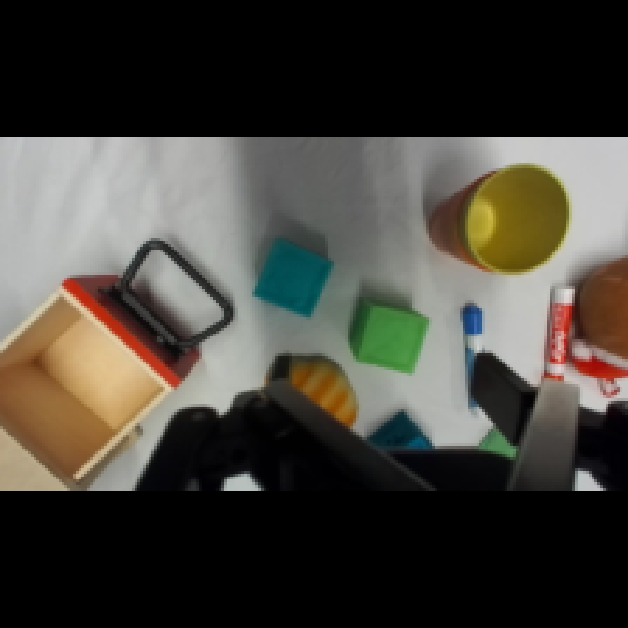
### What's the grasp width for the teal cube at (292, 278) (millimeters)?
55mm

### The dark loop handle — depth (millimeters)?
313mm

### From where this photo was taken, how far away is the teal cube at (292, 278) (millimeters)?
305mm

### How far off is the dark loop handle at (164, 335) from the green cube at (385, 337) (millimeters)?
207mm

